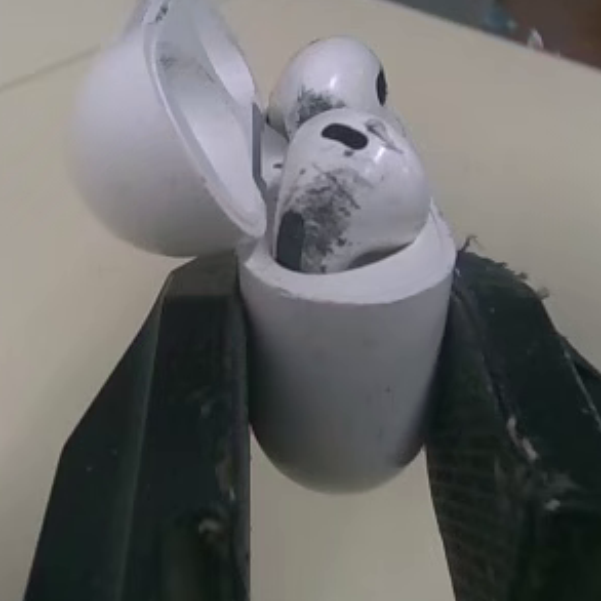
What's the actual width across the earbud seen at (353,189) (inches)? 0.5 in
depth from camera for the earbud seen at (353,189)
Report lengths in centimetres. 7.2 cm
